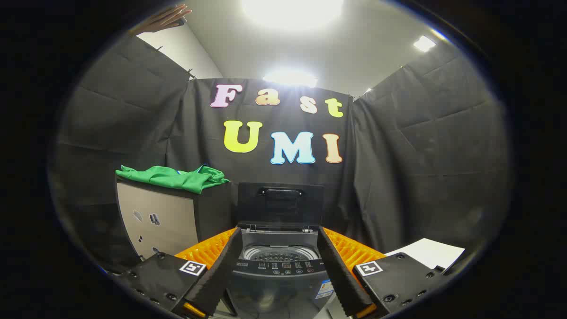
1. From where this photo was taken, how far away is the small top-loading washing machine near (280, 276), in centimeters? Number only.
28.5
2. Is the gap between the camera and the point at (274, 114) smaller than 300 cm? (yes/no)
yes
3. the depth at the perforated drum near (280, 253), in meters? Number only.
0.510
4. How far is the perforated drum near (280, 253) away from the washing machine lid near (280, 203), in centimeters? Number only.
24.1
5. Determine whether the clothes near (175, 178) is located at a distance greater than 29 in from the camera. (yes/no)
no
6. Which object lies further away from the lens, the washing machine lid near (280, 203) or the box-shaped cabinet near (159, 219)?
washing machine lid
